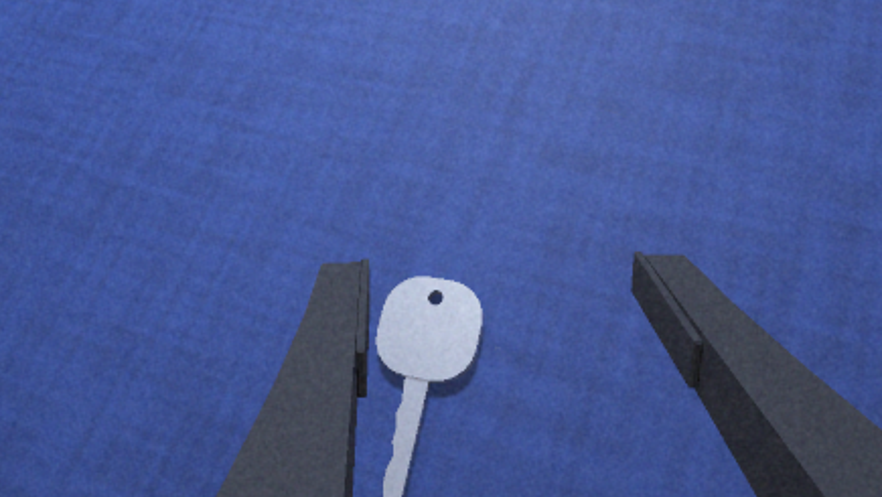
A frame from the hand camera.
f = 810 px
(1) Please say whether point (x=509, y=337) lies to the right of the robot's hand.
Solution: yes
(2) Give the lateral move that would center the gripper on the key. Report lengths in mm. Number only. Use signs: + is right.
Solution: -9
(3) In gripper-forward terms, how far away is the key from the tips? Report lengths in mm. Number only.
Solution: 62
